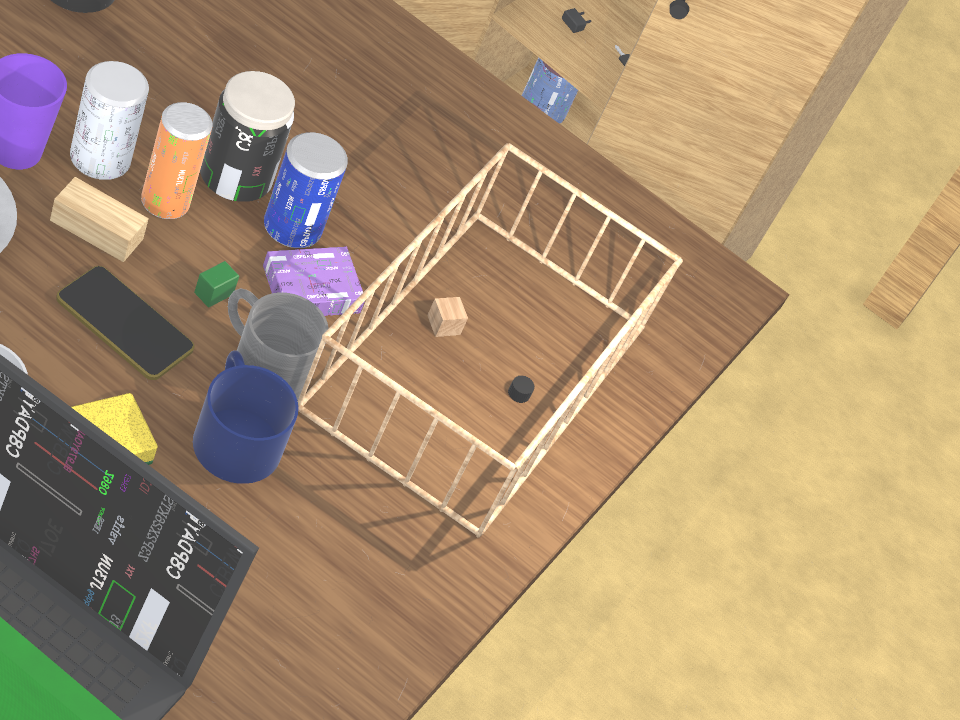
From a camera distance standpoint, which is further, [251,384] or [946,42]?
[946,42]

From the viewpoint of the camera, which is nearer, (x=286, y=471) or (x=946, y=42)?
(x=286, y=471)

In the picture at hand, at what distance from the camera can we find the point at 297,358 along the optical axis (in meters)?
2.055

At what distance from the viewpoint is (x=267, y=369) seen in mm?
2047

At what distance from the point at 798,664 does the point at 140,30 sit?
1.290 m

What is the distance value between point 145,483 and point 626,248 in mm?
813

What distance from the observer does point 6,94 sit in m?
2.191

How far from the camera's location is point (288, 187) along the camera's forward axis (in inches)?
86.19

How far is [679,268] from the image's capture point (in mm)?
2414

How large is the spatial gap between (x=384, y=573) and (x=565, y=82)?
1493 millimetres

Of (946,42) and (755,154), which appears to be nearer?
(755,154)

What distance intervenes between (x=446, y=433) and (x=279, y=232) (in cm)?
29.2

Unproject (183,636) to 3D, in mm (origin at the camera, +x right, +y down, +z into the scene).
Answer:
(-265, 247, 1848)

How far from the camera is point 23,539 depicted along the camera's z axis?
6.204ft

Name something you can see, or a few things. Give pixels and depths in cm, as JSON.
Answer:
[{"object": "mug", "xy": [244, 422], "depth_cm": 208.9}, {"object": "block", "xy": [447, 316], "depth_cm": 222.2}]

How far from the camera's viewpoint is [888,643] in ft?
9.842

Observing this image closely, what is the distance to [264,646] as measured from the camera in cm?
194.4

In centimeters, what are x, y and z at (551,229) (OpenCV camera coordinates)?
(8.3, -15.1, 239.1)
